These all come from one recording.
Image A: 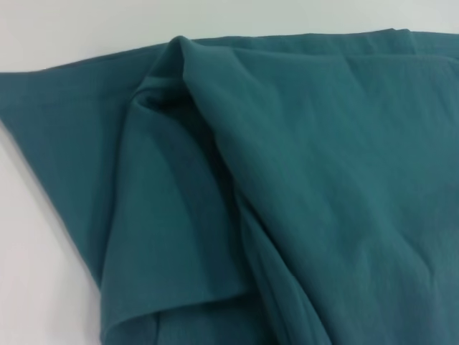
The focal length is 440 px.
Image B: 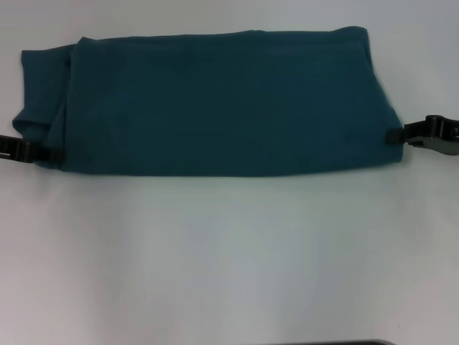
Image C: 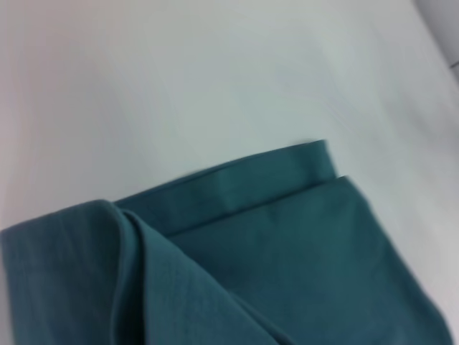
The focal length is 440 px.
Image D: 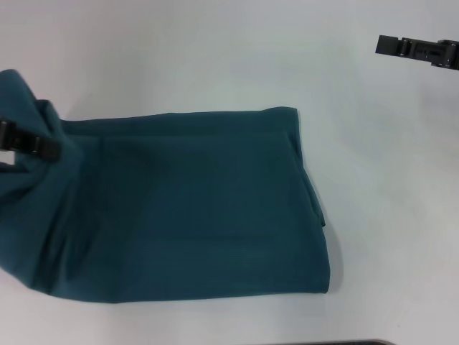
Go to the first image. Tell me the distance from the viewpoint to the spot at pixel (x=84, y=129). 23.2 cm
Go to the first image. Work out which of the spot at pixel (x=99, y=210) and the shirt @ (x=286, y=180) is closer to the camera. the spot at pixel (x=99, y=210)
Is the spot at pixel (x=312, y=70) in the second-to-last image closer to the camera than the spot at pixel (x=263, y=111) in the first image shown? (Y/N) N
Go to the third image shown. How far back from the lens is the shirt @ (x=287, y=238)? 38.6 cm
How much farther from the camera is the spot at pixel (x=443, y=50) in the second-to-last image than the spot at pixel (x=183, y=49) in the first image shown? 59.6 cm
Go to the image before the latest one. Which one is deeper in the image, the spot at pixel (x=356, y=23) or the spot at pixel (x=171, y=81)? the spot at pixel (x=356, y=23)
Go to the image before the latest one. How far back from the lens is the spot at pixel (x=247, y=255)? 35.1 cm
